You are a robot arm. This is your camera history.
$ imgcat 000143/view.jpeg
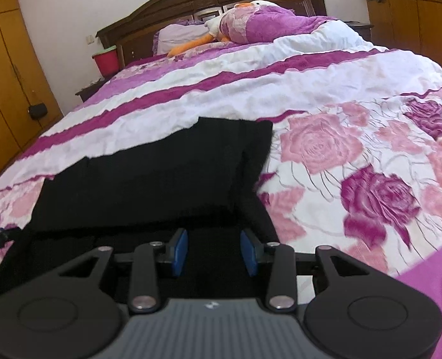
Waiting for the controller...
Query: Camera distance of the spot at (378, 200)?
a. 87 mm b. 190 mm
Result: b.
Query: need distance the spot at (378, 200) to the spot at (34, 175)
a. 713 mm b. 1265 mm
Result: a.
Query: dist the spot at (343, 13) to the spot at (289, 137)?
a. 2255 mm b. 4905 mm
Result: a.
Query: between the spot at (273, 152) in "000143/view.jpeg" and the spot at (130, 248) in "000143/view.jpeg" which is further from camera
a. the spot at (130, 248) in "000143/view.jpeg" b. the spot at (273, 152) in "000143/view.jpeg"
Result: b.
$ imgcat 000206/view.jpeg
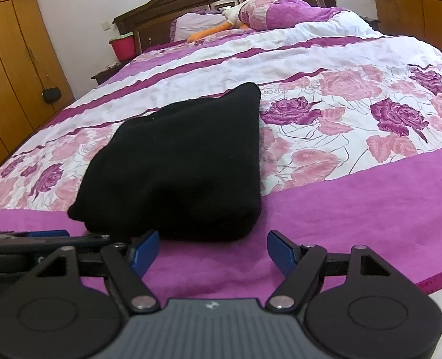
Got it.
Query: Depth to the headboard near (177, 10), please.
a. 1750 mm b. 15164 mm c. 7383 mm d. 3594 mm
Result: a.
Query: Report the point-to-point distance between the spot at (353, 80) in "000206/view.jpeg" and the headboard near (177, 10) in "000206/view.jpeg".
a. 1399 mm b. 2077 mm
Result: b.
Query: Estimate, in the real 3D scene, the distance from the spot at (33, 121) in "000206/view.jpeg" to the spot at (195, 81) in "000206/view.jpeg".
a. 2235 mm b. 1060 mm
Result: a.
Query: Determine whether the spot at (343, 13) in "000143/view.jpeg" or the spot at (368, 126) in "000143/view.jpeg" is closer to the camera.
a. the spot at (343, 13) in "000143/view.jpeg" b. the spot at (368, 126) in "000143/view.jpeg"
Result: b.
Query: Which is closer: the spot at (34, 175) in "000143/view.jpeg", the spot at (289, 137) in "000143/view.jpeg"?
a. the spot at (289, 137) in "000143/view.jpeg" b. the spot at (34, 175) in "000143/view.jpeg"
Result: a.
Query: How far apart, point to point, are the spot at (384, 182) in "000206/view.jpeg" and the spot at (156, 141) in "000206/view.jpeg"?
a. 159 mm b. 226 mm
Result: b.
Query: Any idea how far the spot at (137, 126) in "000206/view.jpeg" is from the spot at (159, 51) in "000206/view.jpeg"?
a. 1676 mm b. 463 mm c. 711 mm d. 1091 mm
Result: a.
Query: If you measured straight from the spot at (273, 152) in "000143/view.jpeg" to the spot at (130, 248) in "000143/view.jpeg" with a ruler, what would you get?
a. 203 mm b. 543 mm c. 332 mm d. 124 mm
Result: a.
